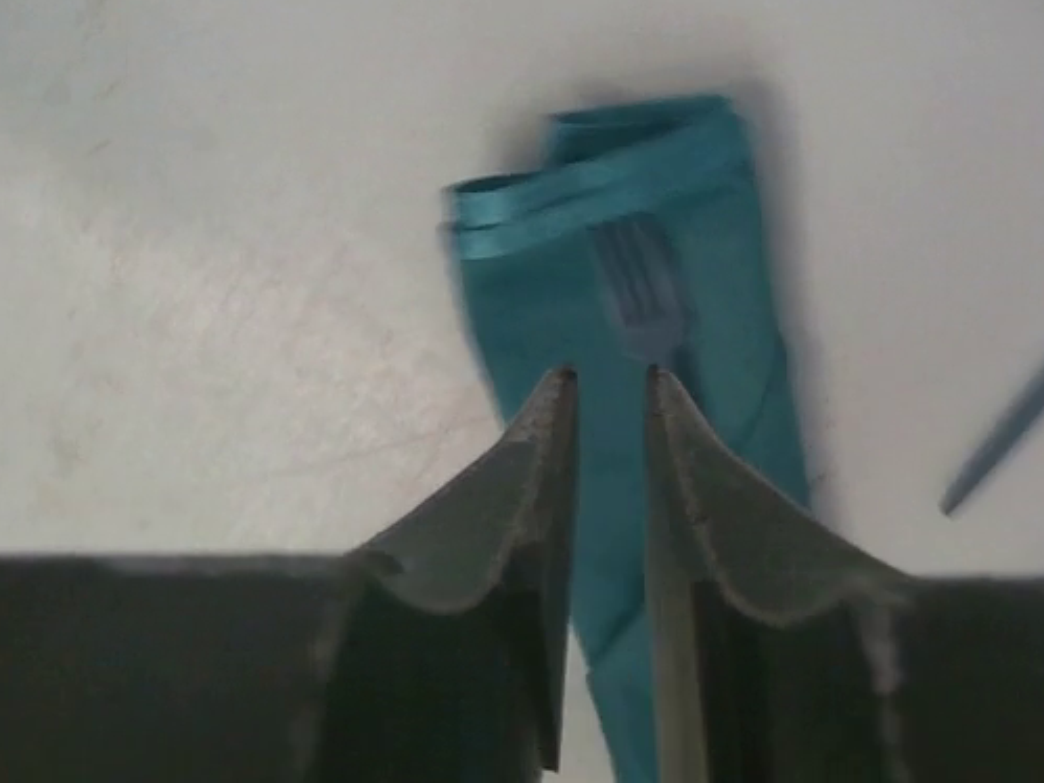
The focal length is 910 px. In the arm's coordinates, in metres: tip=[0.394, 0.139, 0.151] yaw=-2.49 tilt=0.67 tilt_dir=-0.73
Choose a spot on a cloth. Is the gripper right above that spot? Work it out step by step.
Cloth: pixel (645, 155)
Going straight down, the gripper lands at: (672, 242)
Gap right in the image: about -0.007 m
Gap up in the image: about 0.025 m
Image right, in the arm's axes = (cos(yaw), sin(yaw)) = (cos(-2.49), sin(-2.49)) = (-0.795, -0.606)
Image up, in the arm's axes = (-sin(yaw), cos(yaw)) = (0.606, -0.795)
Move = gap right * image right + gap up * image up = -0.007 * (-0.795, -0.606) + 0.025 * (0.606, -0.795) = (0.021, -0.016) m
Target = tip + move = (0.394, 0.139) + (0.021, -0.016) = (0.415, 0.123) m
Length of the move = sqrt(0.021^2 + (-0.016)^2) = 0.026 m
Lined up (within 0.02 m)? 0.026 >= 0.02, so no
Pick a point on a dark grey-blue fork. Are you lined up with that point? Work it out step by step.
Dark grey-blue fork: pixel (632, 250)
Going straight down, the gripper lands at: (672, 242)
Gap right in the image: about -0.011 m
Gap up in the image: about -0.003 m
Image right, in the arm's axes = (cos(yaw), sin(yaw)) = (cos(-2.49), sin(-2.49)) = (-0.795, -0.606)
Image up, in the arm's axes = (-sin(yaw), cos(yaw)) = (0.606, -0.795)
Move = gap right * image right + gap up * image up = -0.011 * (-0.795, -0.606) + (-0.003) * (0.606, -0.795) = (0.007, 0.009) m
Target = tip + move = (0.394, 0.139) + (0.007, 0.009) = (0.401, 0.148) m
Length of the move = sqrt(0.007^2 + 0.009^2) = 0.011 m
Lined up (within 0.02 m)? 0.011 < 0.02, so yes
